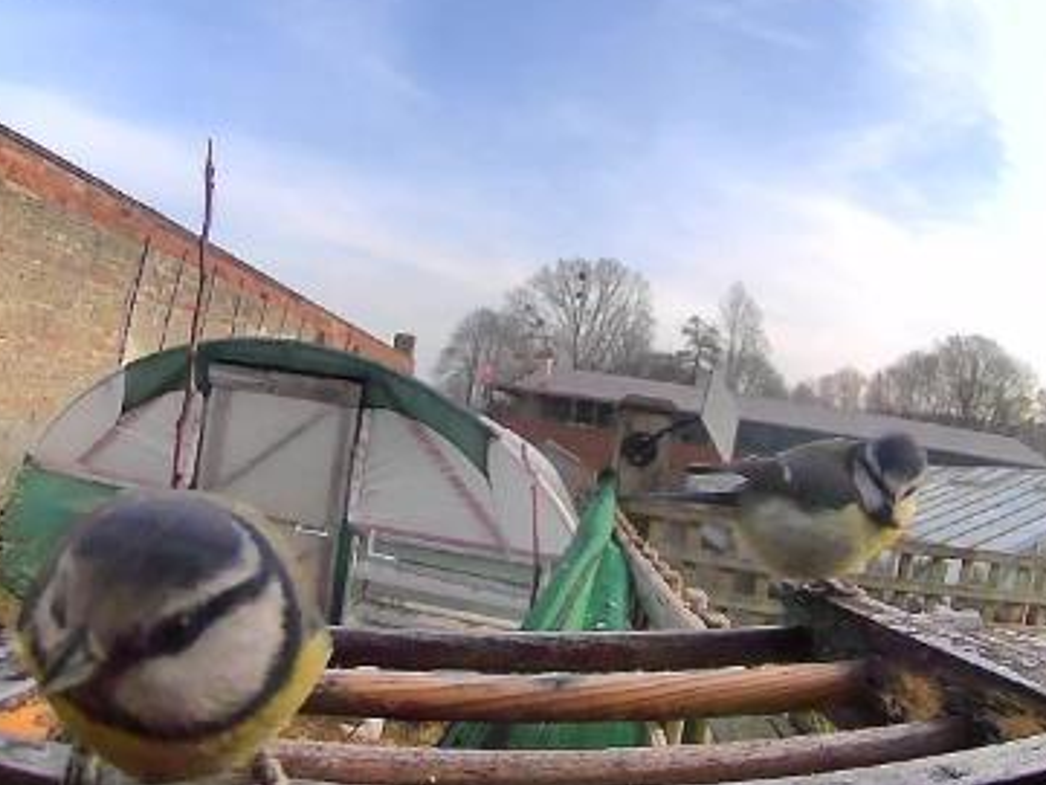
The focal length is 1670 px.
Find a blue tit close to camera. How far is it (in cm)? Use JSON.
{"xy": [172, 635], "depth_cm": 20.4}
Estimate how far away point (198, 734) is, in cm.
20.6
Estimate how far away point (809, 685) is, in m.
0.283
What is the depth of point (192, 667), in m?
0.207
